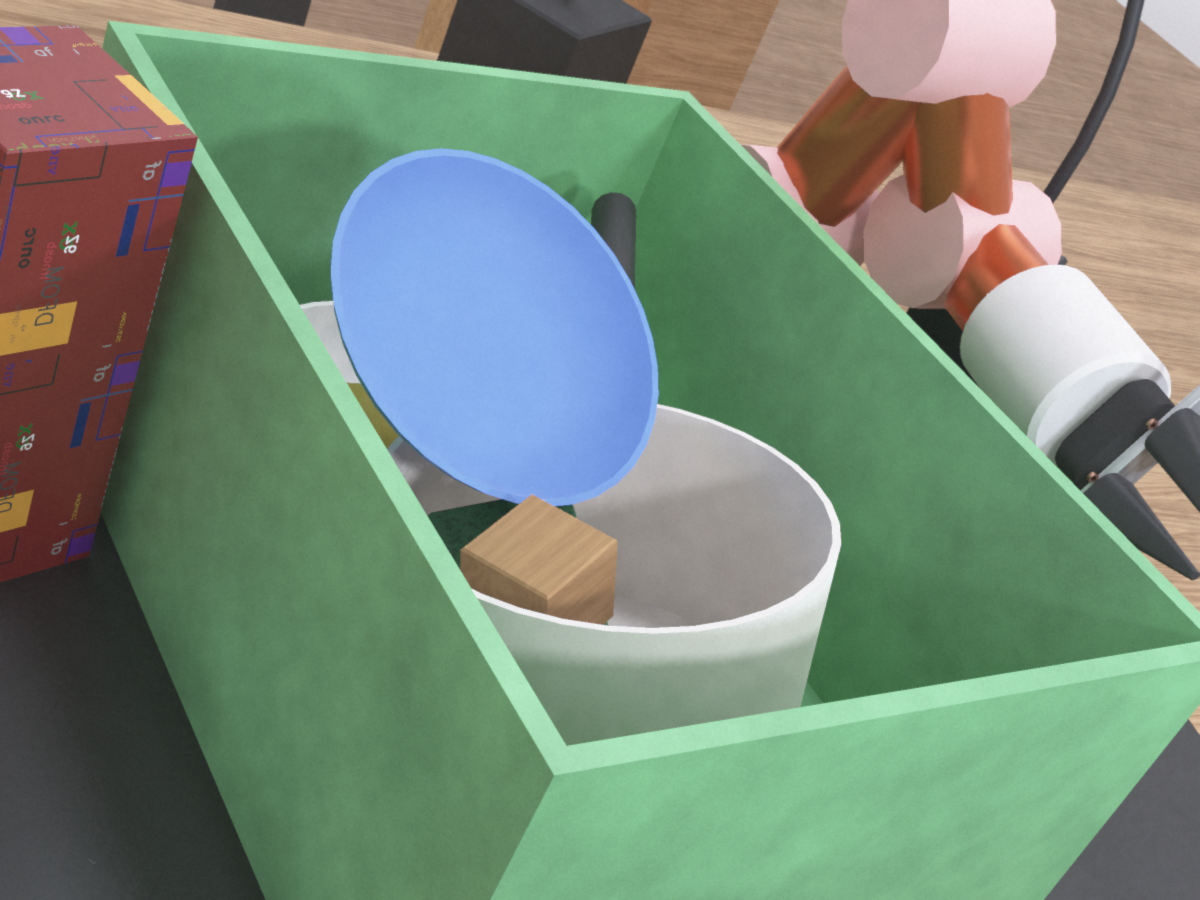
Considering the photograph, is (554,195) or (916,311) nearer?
(554,195)

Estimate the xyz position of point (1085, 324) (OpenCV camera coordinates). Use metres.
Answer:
(0.216, -0.056, 0.737)

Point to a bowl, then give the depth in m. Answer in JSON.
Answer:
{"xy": [493, 327], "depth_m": 0.659}

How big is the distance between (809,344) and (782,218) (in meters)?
0.06

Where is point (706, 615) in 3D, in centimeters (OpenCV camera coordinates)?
(4.5, 6.9, 69.5)

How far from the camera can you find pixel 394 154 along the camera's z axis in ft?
2.52

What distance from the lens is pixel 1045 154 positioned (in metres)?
4.62

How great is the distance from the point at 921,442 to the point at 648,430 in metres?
0.13

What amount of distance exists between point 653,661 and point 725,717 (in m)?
0.04

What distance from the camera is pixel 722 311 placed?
81.4 cm

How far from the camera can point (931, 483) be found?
2.316 feet

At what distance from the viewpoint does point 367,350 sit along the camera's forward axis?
610 millimetres

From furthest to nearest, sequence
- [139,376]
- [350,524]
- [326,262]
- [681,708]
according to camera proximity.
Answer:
[326,262], [139,376], [681,708], [350,524]

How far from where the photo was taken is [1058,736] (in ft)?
1.86

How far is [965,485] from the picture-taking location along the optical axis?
691 mm

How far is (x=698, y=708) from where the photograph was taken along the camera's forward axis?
54.9 centimetres

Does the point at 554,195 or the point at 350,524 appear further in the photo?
the point at 554,195

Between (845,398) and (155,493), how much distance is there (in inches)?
11.97
